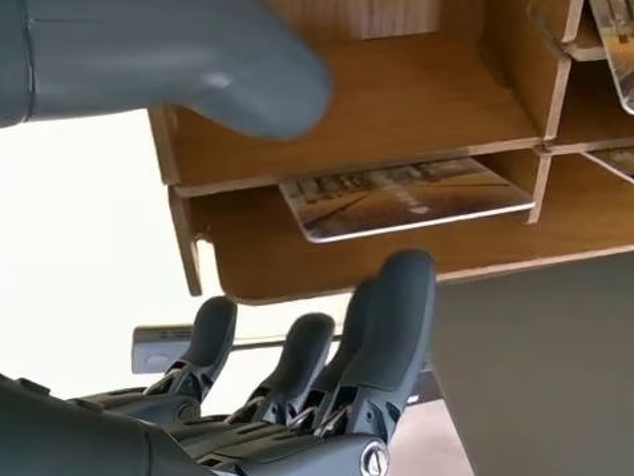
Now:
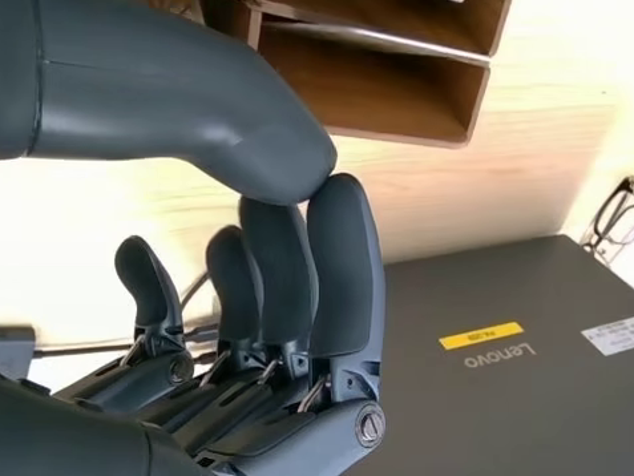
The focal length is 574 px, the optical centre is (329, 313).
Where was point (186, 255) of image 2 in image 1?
hidden
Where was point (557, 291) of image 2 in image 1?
out of view
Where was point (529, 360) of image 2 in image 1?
out of view
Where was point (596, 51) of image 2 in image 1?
out of view
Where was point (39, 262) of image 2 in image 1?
hidden
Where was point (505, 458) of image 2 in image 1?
out of view
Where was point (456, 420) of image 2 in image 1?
out of view
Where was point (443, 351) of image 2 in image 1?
out of view
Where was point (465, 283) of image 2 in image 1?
out of view
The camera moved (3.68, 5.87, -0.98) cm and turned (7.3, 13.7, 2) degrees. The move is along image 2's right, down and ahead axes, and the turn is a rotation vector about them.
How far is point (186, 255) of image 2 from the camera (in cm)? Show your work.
Match in image 1: hidden, so can't triangulate
Depth by eye: about 43.0 cm
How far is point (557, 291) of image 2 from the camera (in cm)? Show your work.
Match in image 1: out of view, so can't triangulate
Depth by eye: about 51.8 cm
